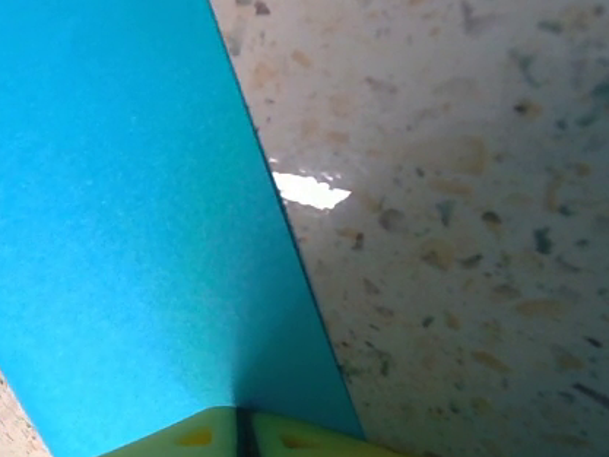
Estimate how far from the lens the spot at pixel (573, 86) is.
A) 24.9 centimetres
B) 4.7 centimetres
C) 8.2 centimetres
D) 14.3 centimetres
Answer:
B)
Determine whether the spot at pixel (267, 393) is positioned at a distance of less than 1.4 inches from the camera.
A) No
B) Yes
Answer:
A)
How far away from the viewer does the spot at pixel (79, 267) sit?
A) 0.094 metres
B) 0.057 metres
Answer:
A)
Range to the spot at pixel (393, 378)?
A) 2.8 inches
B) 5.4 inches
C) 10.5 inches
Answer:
A)
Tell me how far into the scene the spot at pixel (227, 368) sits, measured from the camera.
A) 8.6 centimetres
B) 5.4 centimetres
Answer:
A)
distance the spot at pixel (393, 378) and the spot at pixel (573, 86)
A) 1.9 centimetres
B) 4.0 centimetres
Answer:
B)
